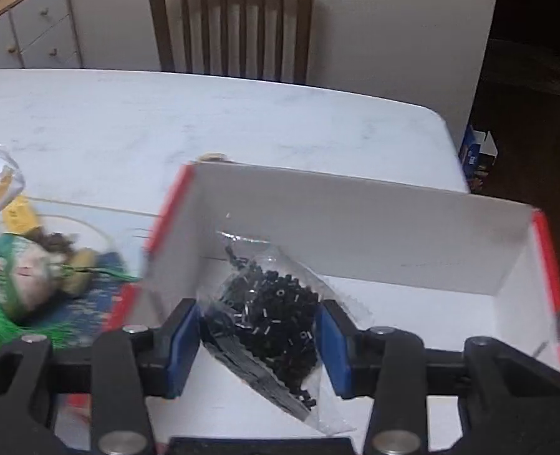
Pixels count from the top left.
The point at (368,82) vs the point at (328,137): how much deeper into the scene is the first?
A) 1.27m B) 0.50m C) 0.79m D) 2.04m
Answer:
C
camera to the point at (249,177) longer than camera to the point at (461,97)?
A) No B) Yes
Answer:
A
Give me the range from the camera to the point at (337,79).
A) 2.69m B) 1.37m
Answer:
B
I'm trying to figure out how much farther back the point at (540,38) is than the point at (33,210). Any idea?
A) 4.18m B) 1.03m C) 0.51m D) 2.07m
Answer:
D
